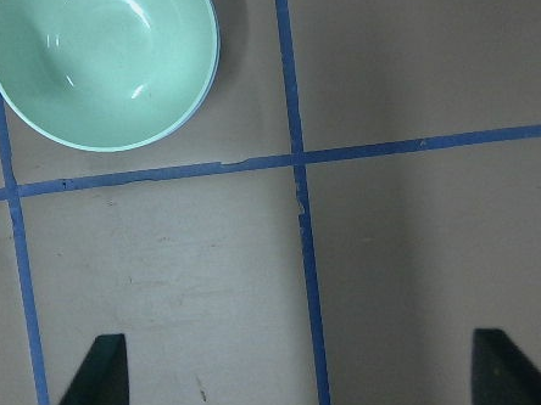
Relative to my fingertips, how far to the side is the blue bowl at pixel column 208, row 72, in inches?
Left 1.7 in
If the end effector should aim straight at the green bowl at pixel column 96, row 35, what in-plane move is needed, in inches?
Left 5.4 in, up 4.3 in
how far forward must the claw go to be level with the blue bowl at pixel column 208, row 72
Measure in inches.
9.3 in
Teleop check: in the wrist view, should I jog up or down to line up with the blue bowl at pixel column 208, row 72, and how far, in inches?
Up 3.1 in
What depth does the camera see the green bowl at pixel column 96, row 35 at, in inches?
17.5 in
